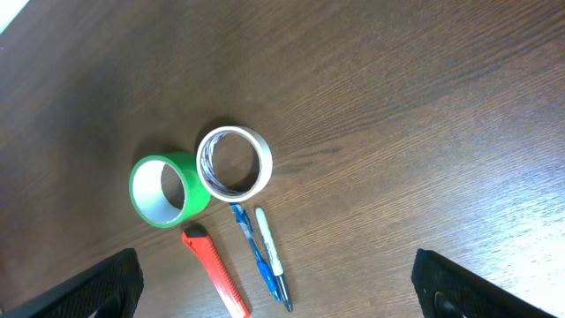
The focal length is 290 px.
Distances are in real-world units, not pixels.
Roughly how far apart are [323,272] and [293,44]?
270 millimetres

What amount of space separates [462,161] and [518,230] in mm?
85

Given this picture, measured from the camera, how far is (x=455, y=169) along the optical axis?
28.8 cm

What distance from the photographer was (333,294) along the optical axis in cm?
34.4

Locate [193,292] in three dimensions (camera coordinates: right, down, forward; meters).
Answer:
(-0.124, 0.193, 0.409)

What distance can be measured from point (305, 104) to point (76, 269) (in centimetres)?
47.6

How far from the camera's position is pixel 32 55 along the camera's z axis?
0.454m

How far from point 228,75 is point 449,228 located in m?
0.303

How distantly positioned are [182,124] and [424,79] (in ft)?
0.961

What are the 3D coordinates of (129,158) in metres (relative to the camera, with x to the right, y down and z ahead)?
(-0.220, 0.001, 0.416)

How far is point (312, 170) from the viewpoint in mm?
334

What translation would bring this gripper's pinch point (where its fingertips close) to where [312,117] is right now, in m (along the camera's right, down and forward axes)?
(0.037, -0.081, 0.232)

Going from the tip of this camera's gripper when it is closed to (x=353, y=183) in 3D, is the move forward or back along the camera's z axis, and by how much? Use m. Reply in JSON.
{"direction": "forward", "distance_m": 0.226}

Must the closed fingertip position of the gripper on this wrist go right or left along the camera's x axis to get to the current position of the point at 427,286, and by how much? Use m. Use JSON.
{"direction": "right", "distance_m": 0.045}

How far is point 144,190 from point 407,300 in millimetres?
345

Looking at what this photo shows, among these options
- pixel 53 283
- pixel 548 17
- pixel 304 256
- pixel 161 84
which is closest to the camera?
pixel 548 17

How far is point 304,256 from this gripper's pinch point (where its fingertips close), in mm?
271

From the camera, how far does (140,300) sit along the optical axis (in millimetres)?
443

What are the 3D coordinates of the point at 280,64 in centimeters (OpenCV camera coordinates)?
(0.0, -10.8, 33.0)

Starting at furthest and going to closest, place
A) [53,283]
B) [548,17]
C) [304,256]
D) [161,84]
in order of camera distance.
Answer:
1. [53,283]
2. [161,84]
3. [304,256]
4. [548,17]

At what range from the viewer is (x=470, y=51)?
272mm

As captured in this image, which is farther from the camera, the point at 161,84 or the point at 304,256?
the point at 161,84

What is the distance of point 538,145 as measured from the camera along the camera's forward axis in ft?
0.867

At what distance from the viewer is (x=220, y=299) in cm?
39.6

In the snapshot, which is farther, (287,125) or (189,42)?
(189,42)

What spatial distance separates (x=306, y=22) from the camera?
316mm

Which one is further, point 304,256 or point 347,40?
point 304,256
